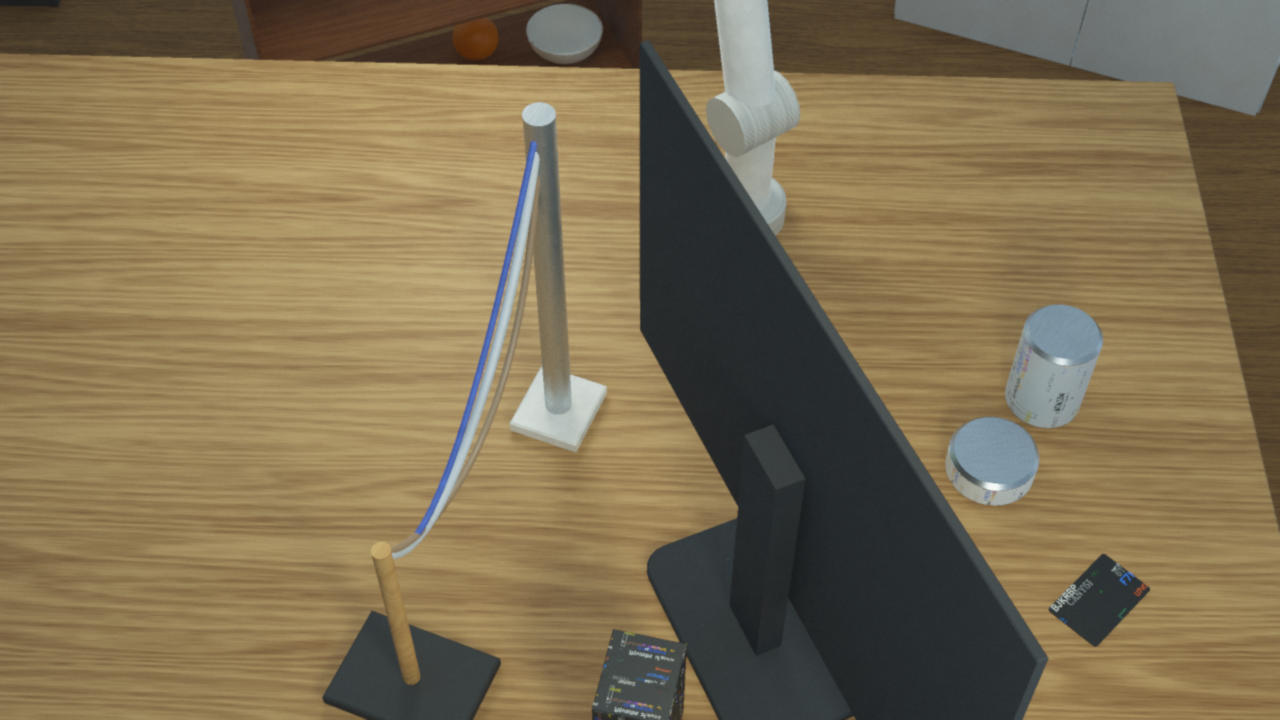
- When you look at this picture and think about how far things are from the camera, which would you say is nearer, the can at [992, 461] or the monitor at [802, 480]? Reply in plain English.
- The closer one is the monitor.
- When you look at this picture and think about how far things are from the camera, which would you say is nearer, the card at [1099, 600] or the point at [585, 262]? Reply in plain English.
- The closer one is the card at [1099, 600].
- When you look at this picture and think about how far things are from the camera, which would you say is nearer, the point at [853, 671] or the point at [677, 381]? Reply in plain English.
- The closer one is the point at [853, 671].
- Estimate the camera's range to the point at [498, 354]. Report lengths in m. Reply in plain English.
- Roughly 1.38 metres.
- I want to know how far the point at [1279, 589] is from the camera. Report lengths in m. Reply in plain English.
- Around 1.50 metres.
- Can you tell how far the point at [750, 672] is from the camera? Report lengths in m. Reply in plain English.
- Depth: 1.44 metres.
